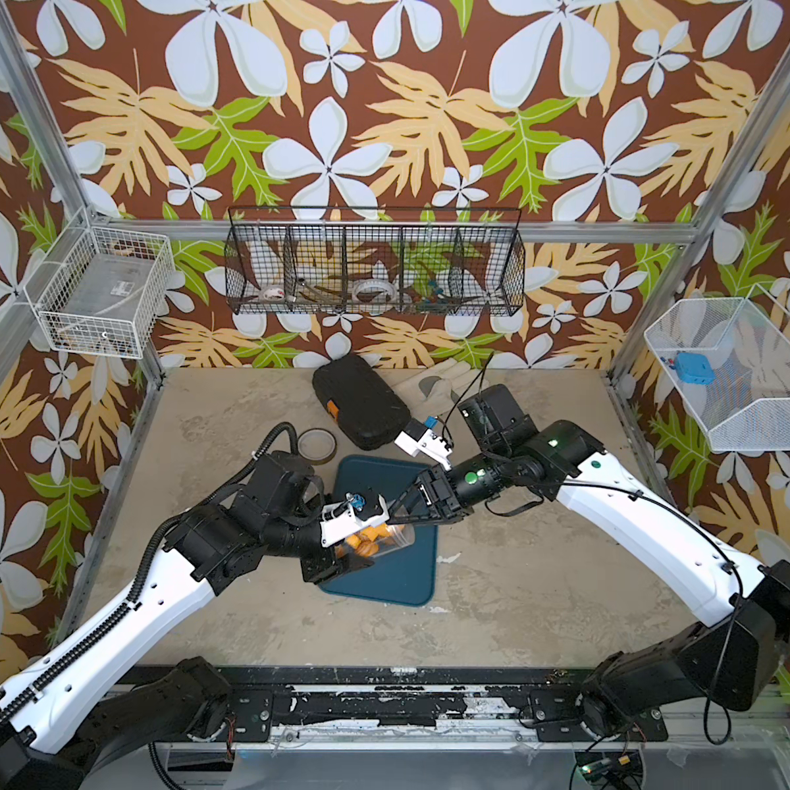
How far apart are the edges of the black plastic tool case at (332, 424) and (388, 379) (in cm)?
17.4
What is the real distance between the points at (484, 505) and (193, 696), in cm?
45.0
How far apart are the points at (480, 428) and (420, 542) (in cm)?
39.7
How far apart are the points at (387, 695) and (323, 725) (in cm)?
11.0
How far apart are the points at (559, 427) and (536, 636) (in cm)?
47.1
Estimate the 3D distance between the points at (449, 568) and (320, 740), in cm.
35.7
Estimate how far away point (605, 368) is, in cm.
126.7
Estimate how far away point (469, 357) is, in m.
1.246
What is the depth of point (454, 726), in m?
0.751
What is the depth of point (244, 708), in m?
0.761
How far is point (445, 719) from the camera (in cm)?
76.1
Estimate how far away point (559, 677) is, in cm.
81.4
